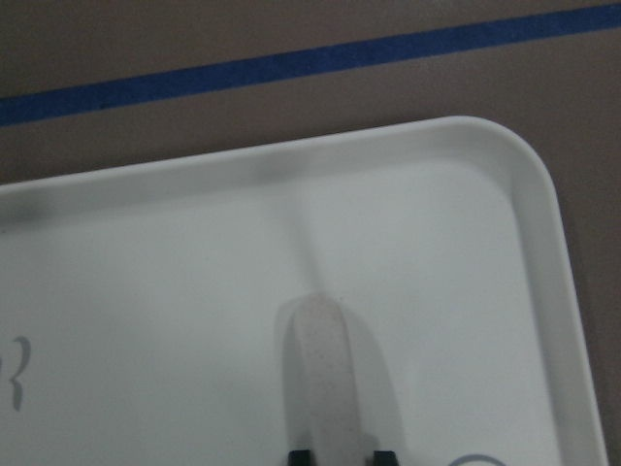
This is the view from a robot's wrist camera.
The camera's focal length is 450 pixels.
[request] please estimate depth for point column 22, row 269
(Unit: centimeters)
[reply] Somewhere near 16.3 centimeters.
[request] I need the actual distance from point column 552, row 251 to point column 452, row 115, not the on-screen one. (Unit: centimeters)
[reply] 6.6 centimeters
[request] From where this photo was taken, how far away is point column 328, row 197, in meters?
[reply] Point column 328, row 197 sits about 0.173 meters away.
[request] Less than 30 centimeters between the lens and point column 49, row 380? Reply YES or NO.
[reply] YES
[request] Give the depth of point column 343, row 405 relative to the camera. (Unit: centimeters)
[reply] About 16.6 centimeters from the camera.
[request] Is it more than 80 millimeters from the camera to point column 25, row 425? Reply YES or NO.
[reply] YES
